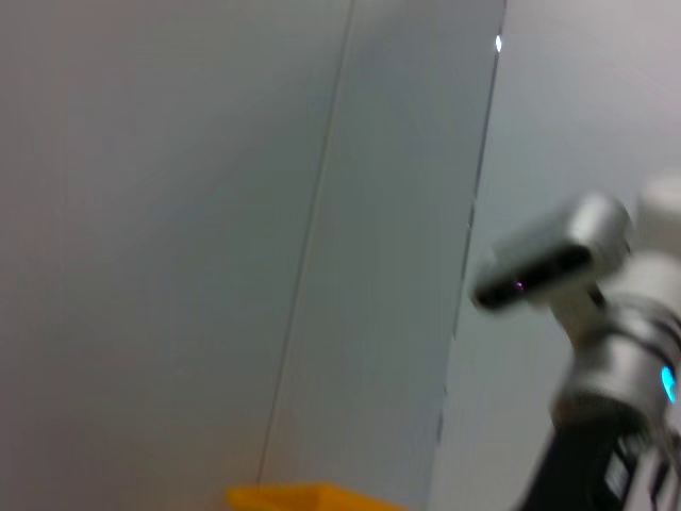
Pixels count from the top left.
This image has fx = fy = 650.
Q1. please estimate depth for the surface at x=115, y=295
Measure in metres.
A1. approximately 0.498 m

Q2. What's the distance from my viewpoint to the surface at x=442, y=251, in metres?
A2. approximately 0.955 m

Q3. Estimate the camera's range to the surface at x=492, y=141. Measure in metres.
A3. approximately 1.050 m

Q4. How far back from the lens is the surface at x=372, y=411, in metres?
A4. approximately 0.819 m

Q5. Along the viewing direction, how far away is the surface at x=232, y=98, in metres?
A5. approximately 0.591 m

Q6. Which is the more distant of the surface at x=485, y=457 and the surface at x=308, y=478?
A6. the surface at x=485, y=457

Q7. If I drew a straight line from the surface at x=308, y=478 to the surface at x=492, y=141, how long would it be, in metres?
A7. approximately 0.615 m

